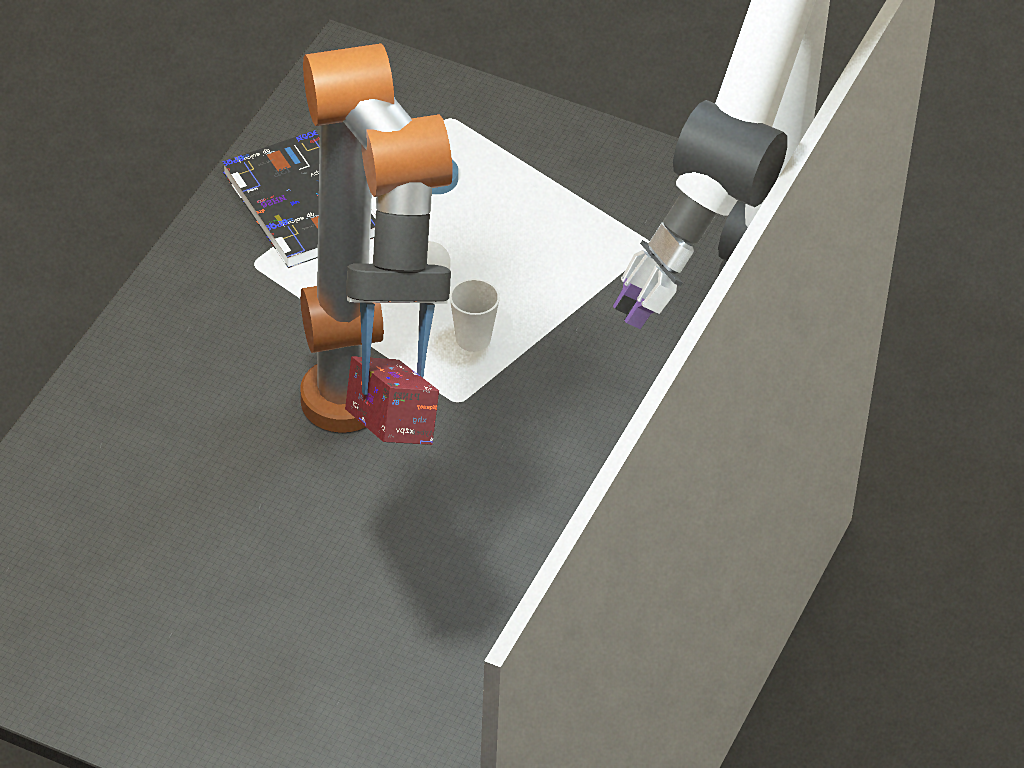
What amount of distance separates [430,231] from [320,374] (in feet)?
1.319

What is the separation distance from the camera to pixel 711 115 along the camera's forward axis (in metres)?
4.316

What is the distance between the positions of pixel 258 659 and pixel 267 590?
0.386ft

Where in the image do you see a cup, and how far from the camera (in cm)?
(474, 313), 476.1 cm

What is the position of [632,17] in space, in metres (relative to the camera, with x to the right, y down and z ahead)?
(0.231, -0.702, 6.433)

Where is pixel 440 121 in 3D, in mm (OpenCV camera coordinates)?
(-90, -330, 4220)

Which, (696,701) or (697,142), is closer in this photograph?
(697,142)

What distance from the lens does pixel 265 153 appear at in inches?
199.40

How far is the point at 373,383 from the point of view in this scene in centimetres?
427.1

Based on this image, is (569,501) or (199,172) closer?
(569,501)

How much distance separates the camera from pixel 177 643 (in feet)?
14.621

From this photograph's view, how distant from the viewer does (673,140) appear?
16.878ft

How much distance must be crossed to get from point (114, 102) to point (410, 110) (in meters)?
1.210

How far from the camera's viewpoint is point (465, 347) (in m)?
4.827

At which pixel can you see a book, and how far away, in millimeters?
[283, 194], 5006 millimeters

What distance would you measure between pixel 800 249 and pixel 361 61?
0.678 meters

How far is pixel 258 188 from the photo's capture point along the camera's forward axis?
16.447 feet

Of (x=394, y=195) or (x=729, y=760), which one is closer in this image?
(x=394, y=195)

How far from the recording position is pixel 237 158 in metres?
5.056
